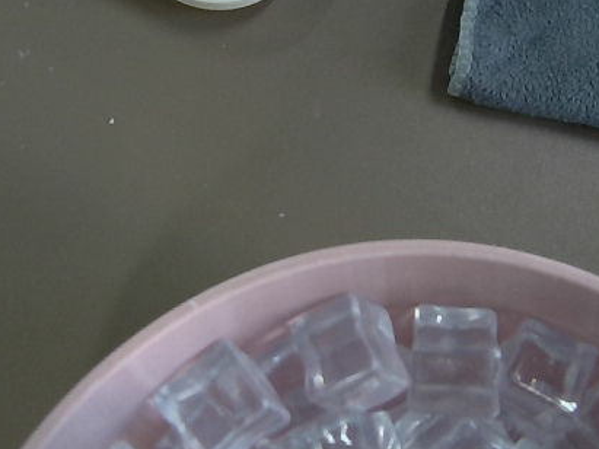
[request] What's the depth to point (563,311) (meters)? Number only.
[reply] 0.165
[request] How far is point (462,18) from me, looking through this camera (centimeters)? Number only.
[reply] 25.8
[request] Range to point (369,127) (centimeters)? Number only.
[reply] 26.1
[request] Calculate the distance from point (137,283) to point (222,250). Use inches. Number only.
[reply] 1.3
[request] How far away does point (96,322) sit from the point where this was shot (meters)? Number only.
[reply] 0.242
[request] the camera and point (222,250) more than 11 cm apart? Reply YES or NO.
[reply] YES.
